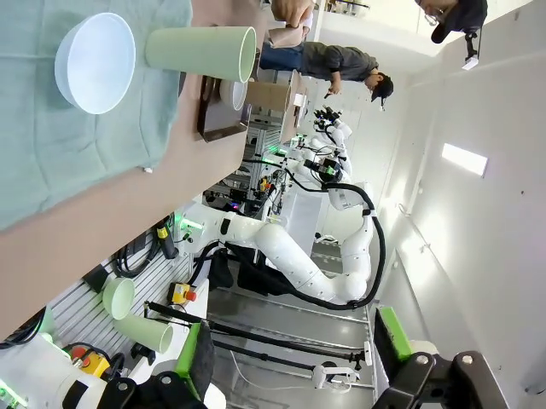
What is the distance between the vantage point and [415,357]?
9.0 cm

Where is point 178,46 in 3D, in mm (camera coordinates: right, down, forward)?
(-124, -226, 371)

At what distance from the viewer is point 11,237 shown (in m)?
0.242

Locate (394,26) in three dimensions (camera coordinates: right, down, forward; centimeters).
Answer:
(157.5, -231.3, 318.4)

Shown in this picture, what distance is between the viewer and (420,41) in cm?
322.7

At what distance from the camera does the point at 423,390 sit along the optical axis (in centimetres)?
7.9

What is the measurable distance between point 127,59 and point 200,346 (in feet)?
1.080

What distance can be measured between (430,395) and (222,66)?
405mm

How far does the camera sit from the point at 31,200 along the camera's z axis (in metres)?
0.253

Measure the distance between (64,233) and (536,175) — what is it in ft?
7.824

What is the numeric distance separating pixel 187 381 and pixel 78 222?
0.349 m

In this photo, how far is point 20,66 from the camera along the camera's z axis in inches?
7.35

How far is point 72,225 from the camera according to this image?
345mm

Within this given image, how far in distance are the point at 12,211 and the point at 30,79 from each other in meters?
0.130

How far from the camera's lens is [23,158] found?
231 millimetres

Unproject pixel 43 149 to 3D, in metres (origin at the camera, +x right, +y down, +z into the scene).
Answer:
(-0.231, -0.063, 0.253)

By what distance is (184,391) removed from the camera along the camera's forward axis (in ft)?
0.278

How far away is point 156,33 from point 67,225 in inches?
11.44
